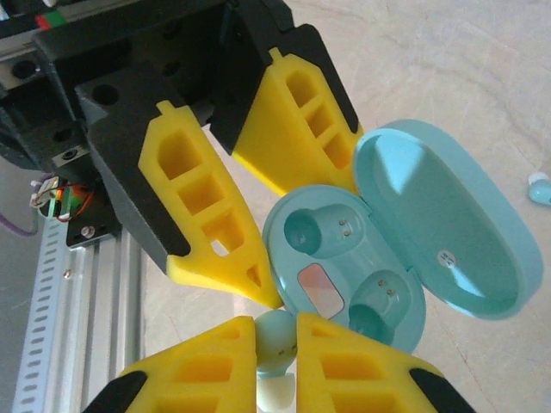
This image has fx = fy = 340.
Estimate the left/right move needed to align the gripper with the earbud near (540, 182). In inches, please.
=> Right by 7.4 in
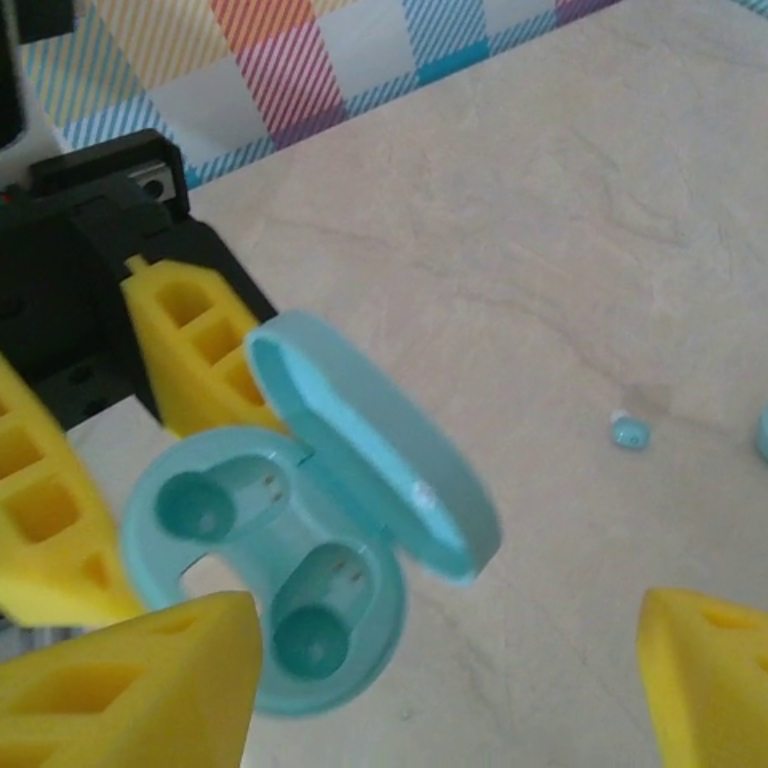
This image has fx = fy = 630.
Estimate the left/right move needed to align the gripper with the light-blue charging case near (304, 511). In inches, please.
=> Left by 1.1 in
